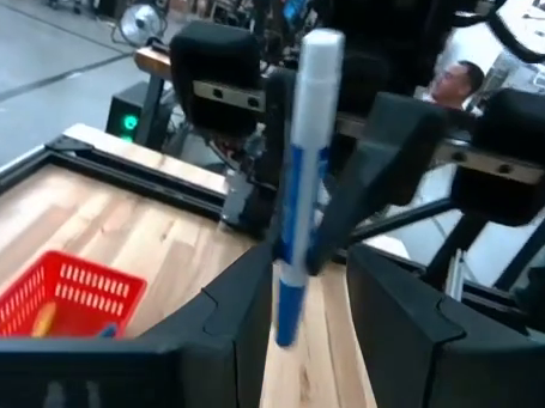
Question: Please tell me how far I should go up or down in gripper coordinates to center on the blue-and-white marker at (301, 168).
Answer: 23 millimeters up

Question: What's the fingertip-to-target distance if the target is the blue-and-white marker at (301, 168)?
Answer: 29 millimeters

